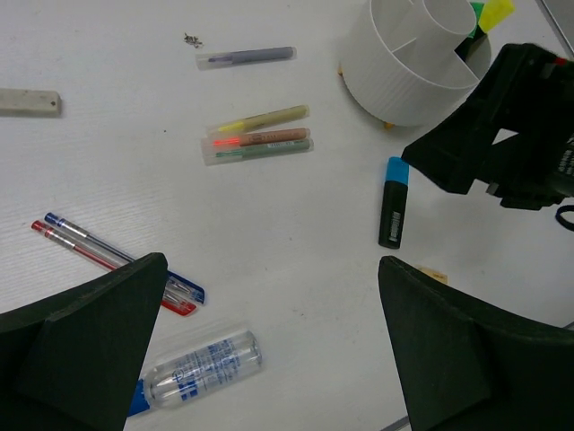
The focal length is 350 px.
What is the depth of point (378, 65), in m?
0.350
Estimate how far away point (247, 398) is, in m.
0.295
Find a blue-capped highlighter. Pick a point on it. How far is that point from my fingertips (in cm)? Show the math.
Where the fingertips would meet: pixel (270, 260), depth ≈ 14.9 cm
Blue-capped highlighter: pixel (395, 192), depth ≈ 37.9 cm
Forward = object depth − fingertip depth = 37.9 − 14.9 = 23.0 cm
Right of the fingertips ≈ 12.8 cm
Down from the fingertips ≈ -4.8 cm
Straight-line distance = √(forward² + right² + down²) = √(23.0² + 12.8² + (-4.8)²) = 26.8 cm
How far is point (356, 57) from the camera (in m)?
0.373
